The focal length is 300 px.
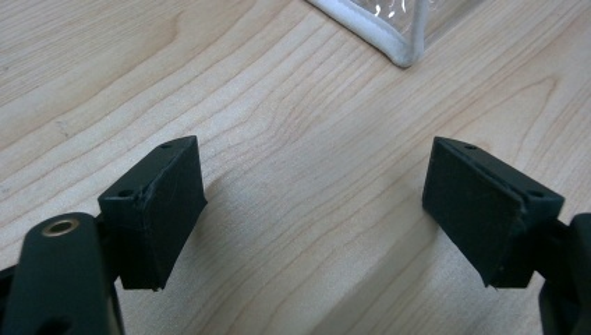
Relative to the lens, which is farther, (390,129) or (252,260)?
(390,129)

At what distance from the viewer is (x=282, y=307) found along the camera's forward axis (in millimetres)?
92

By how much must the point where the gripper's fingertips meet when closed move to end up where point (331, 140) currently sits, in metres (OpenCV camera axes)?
(0.009, -0.006, 0.008)

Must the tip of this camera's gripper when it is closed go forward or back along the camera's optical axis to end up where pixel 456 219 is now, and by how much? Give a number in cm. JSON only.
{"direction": "back", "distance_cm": 2.7}

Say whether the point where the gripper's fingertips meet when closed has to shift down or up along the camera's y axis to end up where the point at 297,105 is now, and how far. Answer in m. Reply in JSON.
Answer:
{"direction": "up", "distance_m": 0.020}

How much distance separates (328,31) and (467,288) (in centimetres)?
11.7

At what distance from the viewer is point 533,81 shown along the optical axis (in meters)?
0.130

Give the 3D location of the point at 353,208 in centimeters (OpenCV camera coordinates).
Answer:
(2.0, 1.4, 10.5)

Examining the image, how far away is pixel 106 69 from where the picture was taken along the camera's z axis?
127mm

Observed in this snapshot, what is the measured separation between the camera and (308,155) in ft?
0.372

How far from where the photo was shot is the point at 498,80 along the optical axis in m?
0.130

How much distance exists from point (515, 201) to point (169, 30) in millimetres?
145

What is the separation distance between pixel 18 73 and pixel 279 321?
0.144 meters

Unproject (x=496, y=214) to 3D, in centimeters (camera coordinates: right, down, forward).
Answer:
(4.6, 1.1, 6.8)

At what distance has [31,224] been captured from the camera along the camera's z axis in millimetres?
101

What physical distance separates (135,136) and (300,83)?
68 mm

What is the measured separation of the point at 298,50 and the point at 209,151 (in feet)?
0.198

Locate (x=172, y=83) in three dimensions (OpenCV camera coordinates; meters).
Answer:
(-0.051, -0.035, 0.125)

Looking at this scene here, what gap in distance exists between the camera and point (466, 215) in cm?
7.7

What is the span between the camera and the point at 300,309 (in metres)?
0.092

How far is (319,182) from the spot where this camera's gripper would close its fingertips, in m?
0.011

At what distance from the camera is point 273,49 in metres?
0.134

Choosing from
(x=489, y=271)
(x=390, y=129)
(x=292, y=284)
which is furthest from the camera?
(x=390, y=129)

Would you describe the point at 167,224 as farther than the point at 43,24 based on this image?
No

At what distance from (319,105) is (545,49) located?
0.110m

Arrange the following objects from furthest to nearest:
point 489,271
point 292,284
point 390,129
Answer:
point 390,129 > point 292,284 > point 489,271
